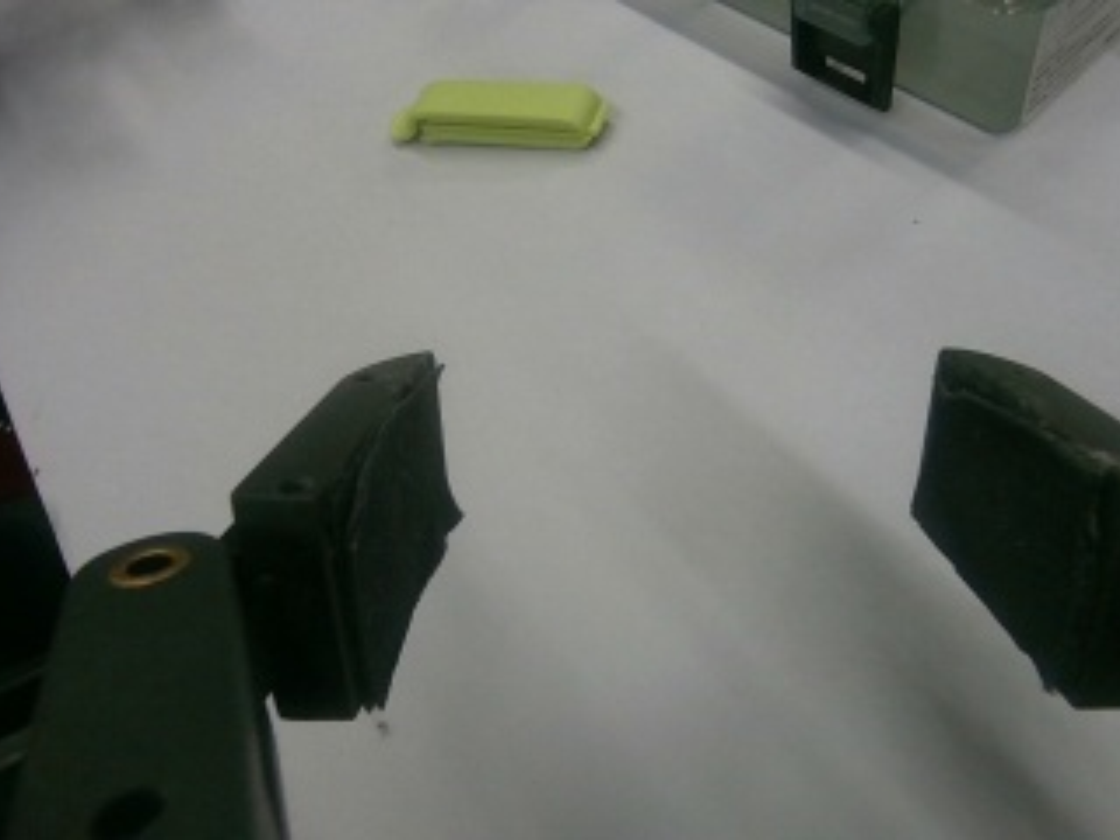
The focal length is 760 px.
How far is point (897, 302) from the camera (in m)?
0.149
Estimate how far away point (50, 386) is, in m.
0.212
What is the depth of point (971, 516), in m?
0.090
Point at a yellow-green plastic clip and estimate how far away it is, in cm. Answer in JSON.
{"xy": [533, 113], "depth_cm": 19.1}
